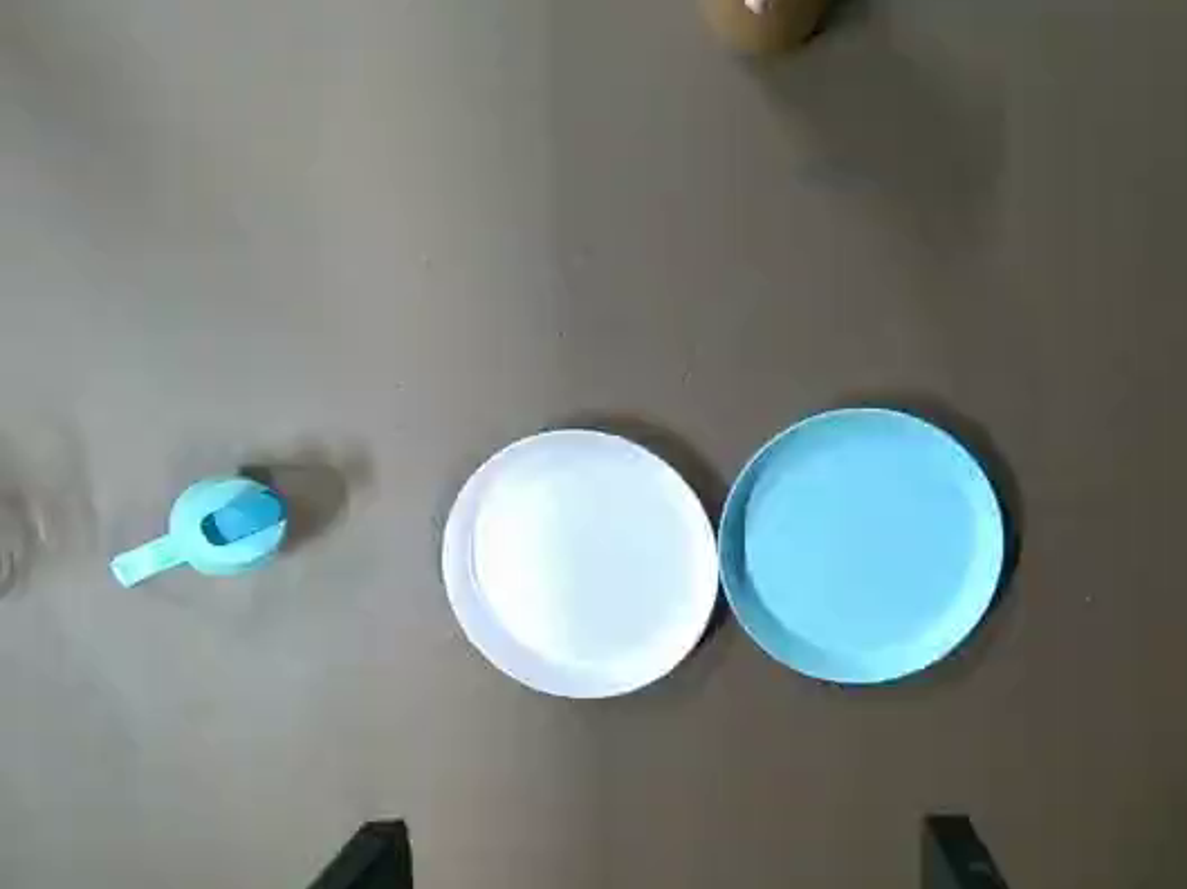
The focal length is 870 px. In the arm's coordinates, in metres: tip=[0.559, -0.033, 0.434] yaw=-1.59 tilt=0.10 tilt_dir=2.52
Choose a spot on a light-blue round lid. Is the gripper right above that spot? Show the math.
Light-blue round lid: pixel (860, 533)
Spot straight below the gripper: (747, 477)
Gap right in the image ≈ 0.074 m
Gap up in the image ≈ -0.040 m
Image right, in the arm's axes = (cos(yaw), sin(yaw)) = (cos(-1.59), sin(-1.59)) = (-0.019, -1.000)
Image up, in the arm's axes = (-sin(yaw), cos(yaw)) = (1.000, -0.019)
Move = gap right × image right + gap up × image up = 0.074 × (-0.019, -1.000) + (-0.040) × (1.000, -0.019) = (-0.041, -0.073) m
Goal = tip + move = (0.559, -0.033) + (-0.041, -0.073) = (0.518, -0.106) m
Length of the move = √((-0.041)² + (-0.073)²) = 0.084 m
Lined up (within 0.02 m)? 0.084 ≥ 0.02, so no
